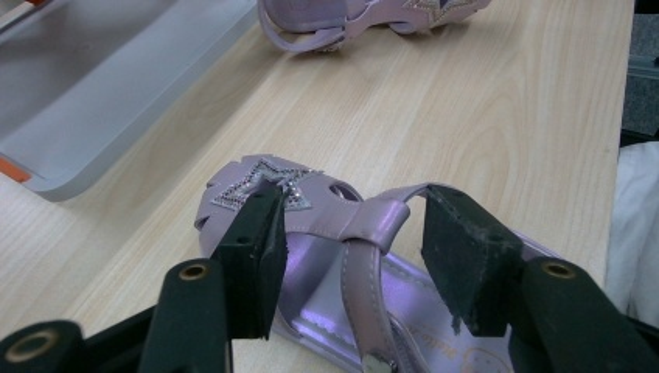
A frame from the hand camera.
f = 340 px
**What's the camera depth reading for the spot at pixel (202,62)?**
27.1cm

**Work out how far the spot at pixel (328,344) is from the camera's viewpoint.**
14.5cm

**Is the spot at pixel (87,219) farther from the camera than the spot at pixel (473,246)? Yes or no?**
yes

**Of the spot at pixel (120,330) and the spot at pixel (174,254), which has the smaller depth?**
the spot at pixel (120,330)

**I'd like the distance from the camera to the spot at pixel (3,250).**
20.4cm

